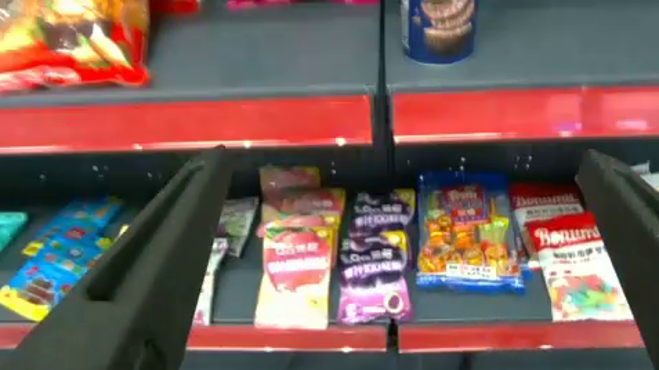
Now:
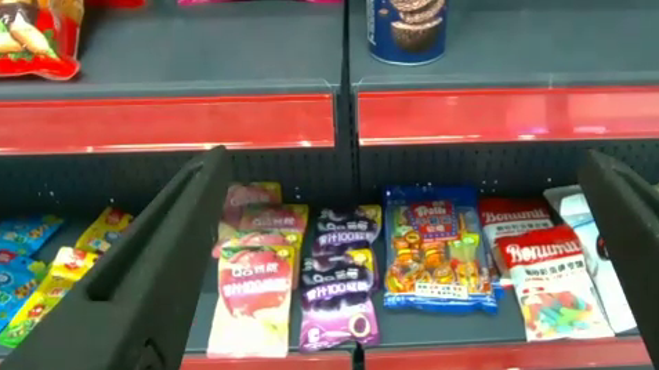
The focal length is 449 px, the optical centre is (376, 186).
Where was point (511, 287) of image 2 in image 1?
[539, 269]
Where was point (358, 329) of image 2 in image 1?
[392, 305]
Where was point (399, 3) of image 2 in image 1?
[431, 11]
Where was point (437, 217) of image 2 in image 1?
[468, 201]
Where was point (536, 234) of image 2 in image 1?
[565, 218]
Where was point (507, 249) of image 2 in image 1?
[536, 232]
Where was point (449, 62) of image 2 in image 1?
[479, 63]
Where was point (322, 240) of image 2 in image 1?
[358, 222]
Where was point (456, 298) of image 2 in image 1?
[485, 279]
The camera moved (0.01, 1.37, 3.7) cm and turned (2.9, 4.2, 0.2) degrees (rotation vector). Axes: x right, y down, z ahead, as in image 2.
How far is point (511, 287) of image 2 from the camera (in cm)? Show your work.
Same point in image 1: (539, 269)
Lens distortion: small
Corrected for the turn = (539, 269) rotated by (-2.9, -4.2, -0.2) degrees = (504, 290)
Parallax in x = 504 - 511 = -7 px, too small to triangulate
Depth ~ 67.5 cm
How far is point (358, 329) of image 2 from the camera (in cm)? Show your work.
Same point in image 1: (392, 305)
Lens distortion: small
Corrected for the turn = (392, 305) rotated by (-2.9, -4.2, -0.2) degrees = (360, 330)
Parallax in x = 360 - 358 = 2 px, too small to triangulate
Depth ~ 61.9 cm
